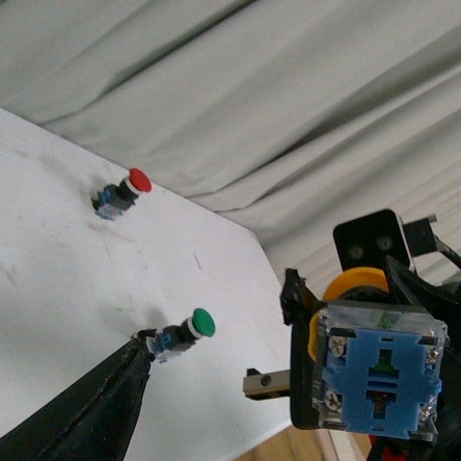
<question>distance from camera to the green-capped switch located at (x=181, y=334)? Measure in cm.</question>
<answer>49.3</answer>
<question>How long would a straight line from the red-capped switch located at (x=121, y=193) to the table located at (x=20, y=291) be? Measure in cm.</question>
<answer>20.1</answer>
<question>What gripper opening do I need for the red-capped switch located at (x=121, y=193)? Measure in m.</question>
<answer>0.037</answer>
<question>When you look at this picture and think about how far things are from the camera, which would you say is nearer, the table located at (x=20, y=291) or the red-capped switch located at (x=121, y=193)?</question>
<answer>table</answer>
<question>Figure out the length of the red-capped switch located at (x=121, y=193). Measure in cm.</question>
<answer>8.3</answer>
